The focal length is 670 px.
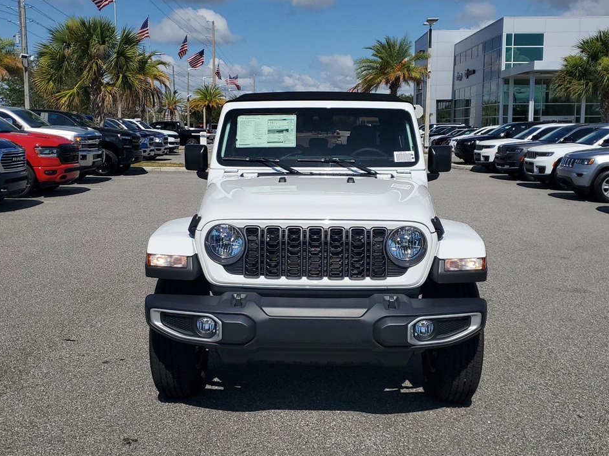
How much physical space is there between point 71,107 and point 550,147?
16689 millimetres

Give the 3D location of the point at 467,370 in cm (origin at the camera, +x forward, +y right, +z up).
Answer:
(383, 93, -82)

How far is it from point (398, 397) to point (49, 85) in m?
22.9

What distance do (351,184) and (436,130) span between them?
123ft

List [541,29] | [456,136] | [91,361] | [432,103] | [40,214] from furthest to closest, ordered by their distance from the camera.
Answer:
1. [432,103]
2. [541,29]
3. [456,136]
4. [40,214]
5. [91,361]

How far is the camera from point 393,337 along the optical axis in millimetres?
3353

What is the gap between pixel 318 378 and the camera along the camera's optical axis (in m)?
4.52

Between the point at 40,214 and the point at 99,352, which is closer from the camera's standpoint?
the point at 99,352

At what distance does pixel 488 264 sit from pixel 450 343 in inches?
192

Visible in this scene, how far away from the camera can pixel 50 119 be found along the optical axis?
1841cm

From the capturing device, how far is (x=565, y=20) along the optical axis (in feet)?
154

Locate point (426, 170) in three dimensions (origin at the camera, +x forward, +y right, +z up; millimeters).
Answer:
(5013, 914, 434)

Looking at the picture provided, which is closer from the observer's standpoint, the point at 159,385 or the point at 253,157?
the point at 159,385

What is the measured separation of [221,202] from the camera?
3.80 m

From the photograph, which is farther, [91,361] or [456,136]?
[456,136]

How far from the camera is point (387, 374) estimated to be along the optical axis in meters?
4.58

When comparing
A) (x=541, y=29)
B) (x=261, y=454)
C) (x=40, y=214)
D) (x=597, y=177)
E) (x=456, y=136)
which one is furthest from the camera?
(x=541, y=29)

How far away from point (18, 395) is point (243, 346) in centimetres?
166

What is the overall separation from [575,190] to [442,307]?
41.1 ft

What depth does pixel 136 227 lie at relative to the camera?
10.4 m

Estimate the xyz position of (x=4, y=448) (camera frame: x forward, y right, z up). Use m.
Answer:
(3.43, -1.54, -1.14)

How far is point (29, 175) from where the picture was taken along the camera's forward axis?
13.5 metres

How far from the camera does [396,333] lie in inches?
132
